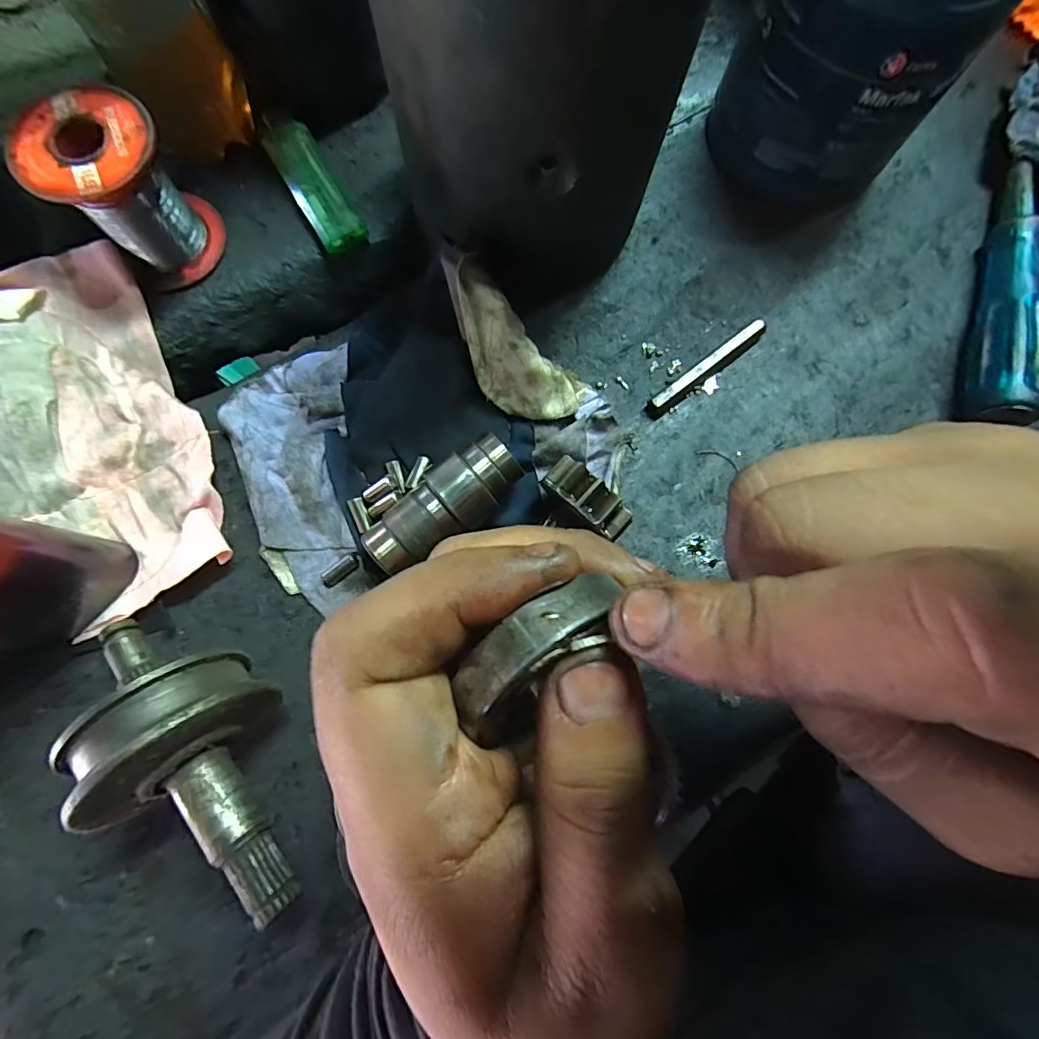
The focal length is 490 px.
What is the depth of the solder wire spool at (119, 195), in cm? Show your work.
Endpoints: (20, 113), (223, 257)
Real size ≈ 10.8 cm
Size in pixels = √((223 - 20)² + (257 - 113)²) = 249 px
Distance from the camera = focal length × real size / size in pixels = 490 × 10.8 / 249 = 21.3 cm
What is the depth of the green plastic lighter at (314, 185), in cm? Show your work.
Endpoints: (265, 115), (345, 252)
Real size ≈ 7.7 cm
Size in pixels = √((345 - 265)² + (252 - 115)²) = 159 px
Distance from the camera = focal length × real size / size in pixels = 490 × 7.7 / 159 = 23.7 cm
